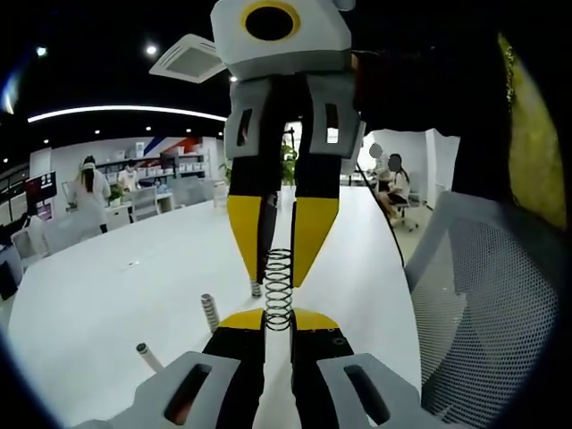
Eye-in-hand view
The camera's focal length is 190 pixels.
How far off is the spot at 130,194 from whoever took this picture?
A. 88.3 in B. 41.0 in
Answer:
A. 88.3 in
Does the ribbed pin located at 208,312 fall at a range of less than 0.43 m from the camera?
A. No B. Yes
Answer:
B. Yes
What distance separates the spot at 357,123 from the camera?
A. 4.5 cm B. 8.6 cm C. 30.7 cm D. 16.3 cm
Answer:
B. 8.6 cm
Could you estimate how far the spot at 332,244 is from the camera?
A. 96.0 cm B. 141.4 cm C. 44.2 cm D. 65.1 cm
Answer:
C. 44.2 cm
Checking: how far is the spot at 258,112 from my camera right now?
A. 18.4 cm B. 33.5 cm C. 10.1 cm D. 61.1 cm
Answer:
C. 10.1 cm
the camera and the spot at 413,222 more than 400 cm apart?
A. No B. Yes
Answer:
A. No
